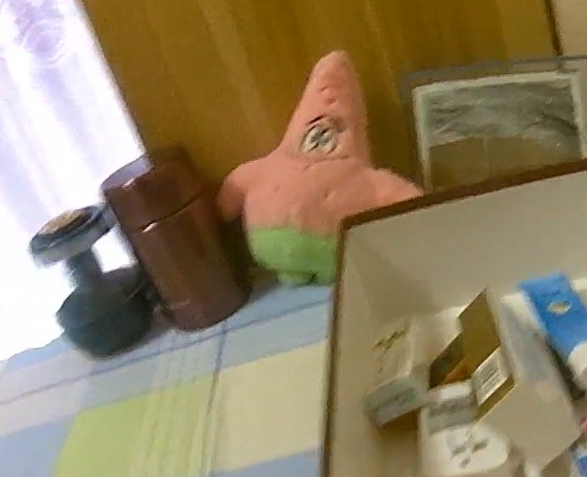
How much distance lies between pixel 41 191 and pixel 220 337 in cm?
118.6

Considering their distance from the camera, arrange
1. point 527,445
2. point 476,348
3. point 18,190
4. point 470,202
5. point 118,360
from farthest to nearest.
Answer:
point 18,190 > point 118,360 > point 470,202 > point 476,348 > point 527,445

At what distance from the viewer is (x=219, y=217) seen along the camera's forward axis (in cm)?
71.9

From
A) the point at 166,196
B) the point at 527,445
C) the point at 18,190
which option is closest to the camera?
the point at 527,445

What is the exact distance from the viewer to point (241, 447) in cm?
50.8

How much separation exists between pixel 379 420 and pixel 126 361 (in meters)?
0.39

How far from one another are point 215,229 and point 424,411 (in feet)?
1.19

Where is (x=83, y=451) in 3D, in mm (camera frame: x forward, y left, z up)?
(586, 215, -203)

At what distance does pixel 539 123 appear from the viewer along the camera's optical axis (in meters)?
0.63

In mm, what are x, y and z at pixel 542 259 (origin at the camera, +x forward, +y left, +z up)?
(538, -222, -12)

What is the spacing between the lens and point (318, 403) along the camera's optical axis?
0.52m

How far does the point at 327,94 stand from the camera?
0.67 m

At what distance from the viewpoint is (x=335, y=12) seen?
0.68m

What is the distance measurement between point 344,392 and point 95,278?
459mm

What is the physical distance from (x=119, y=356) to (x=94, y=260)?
4.65 inches

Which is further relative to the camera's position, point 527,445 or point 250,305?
point 250,305

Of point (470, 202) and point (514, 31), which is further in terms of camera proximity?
point (514, 31)

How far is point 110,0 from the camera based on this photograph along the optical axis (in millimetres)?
669

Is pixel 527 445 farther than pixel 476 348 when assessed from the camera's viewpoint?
No

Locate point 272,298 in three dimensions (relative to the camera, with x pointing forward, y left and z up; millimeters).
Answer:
(716, 23, -68)

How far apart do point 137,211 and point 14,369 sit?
331 millimetres

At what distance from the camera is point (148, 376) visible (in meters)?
0.67

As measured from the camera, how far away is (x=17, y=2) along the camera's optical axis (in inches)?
56.86
